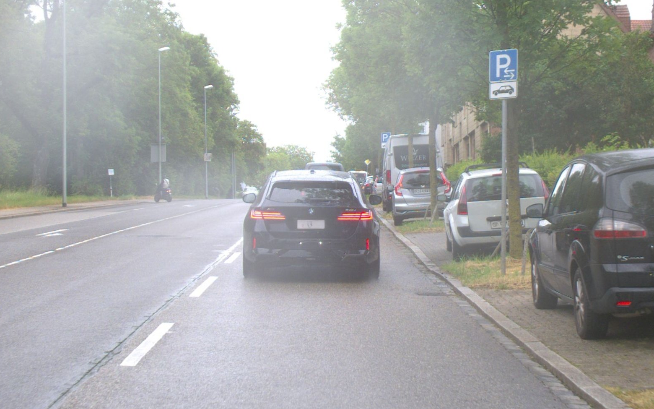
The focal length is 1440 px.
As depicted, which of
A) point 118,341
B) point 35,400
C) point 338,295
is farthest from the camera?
point 338,295

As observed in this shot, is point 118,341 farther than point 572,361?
Yes

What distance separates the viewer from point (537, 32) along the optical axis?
19.4 metres

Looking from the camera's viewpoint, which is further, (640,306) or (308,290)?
(308,290)

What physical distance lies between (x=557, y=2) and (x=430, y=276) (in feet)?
14.1

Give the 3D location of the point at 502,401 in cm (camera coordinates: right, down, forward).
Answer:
(118, 132, 969)

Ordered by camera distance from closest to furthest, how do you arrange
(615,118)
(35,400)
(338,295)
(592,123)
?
(35,400), (338,295), (615,118), (592,123)

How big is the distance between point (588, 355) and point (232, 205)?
7.70 metres

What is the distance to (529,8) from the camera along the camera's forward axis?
64.2 ft

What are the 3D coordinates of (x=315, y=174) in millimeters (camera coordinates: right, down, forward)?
(-146, -390, 18834)

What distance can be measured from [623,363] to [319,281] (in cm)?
780

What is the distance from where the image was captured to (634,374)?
10821mm

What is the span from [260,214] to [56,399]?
9.32 metres

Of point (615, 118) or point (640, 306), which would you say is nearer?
point (640, 306)

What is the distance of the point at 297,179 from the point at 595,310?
6868mm

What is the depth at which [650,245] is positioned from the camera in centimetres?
1180

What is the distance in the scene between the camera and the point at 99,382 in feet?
34.0

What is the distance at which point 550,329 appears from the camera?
13830 millimetres

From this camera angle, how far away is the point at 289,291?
722 inches

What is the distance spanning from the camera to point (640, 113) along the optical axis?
44.9 metres

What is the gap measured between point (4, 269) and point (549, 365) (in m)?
11.5

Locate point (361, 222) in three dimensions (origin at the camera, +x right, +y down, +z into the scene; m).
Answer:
(0.45, 0.23, 18.74)

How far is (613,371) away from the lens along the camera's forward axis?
10.9 meters
